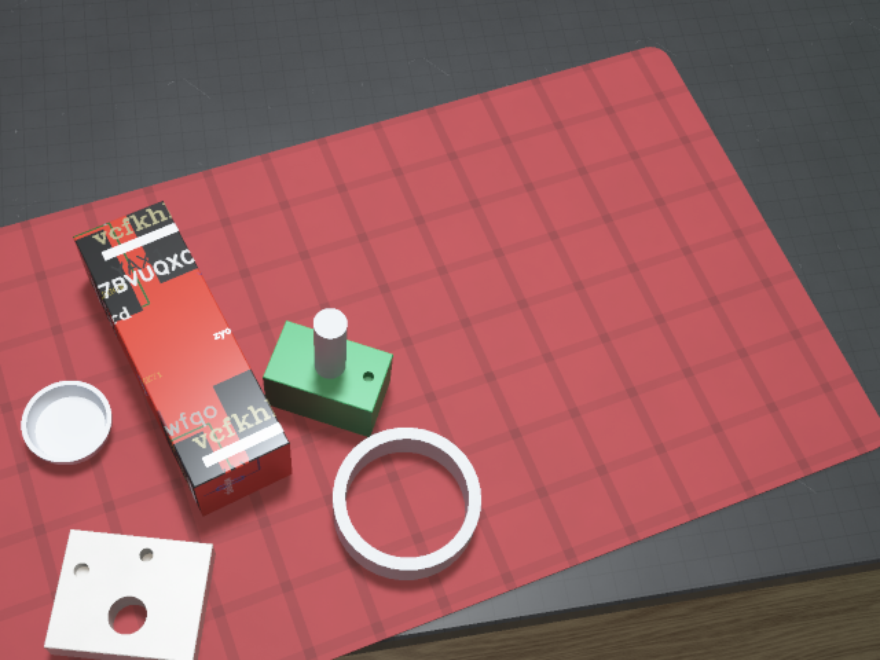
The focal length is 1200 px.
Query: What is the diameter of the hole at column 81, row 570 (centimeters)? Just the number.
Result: 0.9
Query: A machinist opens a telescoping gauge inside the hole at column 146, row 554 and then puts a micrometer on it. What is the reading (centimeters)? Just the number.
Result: 0.8
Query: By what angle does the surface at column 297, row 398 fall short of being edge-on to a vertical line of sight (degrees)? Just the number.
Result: 0
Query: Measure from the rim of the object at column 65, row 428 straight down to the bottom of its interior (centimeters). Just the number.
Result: 1.3
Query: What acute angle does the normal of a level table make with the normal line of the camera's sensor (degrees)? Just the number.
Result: 26
